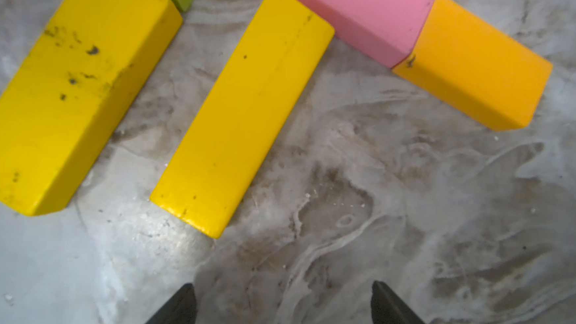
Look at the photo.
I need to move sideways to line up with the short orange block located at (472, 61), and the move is 0.08 m right.
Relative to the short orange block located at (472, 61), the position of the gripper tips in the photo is lower.
